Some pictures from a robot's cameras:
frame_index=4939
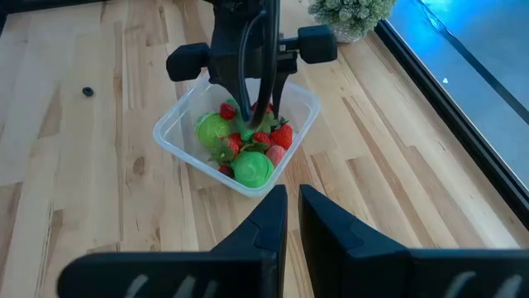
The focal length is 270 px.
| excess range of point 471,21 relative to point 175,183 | 166.4 centimetres |
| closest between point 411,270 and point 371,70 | point 411,270 |
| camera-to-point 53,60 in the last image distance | 50.5 centimetres |
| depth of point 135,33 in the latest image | 55.4 centimetres |
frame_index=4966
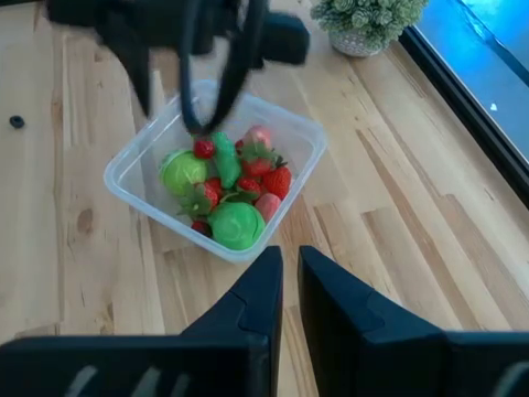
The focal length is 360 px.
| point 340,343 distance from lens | 6.8 centimetres |
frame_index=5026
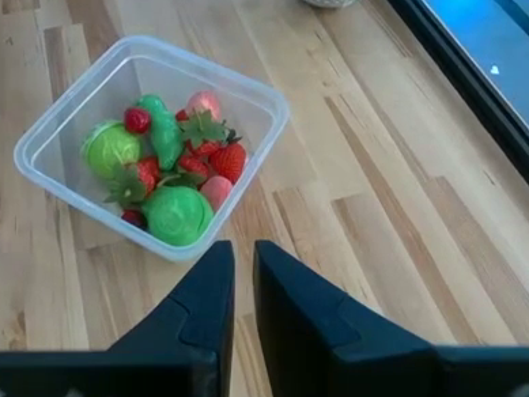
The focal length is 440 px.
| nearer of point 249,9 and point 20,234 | point 20,234 |
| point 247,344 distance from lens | 34.3 centimetres |
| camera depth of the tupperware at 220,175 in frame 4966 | 38.8 centimetres |
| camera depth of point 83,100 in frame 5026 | 36.5 centimetres |
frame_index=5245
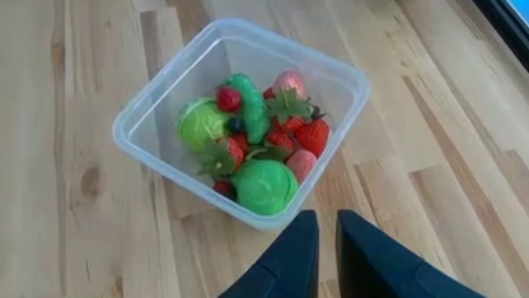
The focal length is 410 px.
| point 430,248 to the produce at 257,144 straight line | 18.1 centimetres |
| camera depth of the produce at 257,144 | 39.0 centimetres |
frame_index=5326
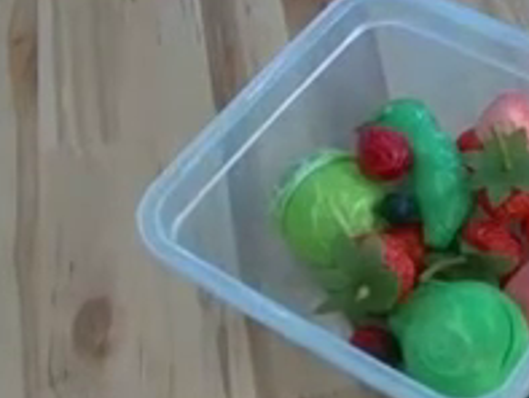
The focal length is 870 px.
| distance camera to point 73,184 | 47.4 centimetres |
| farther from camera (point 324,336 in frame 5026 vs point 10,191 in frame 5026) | point 10,191 in frame 5026 |
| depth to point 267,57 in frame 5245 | 42.0 centimetres |
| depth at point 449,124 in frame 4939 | 43.9 centimetres |
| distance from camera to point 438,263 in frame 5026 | 40.2 centimetres |
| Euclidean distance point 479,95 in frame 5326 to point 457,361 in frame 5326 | 14.9 centimetres |
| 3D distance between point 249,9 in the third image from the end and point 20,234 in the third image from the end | 37.9 centimetres |
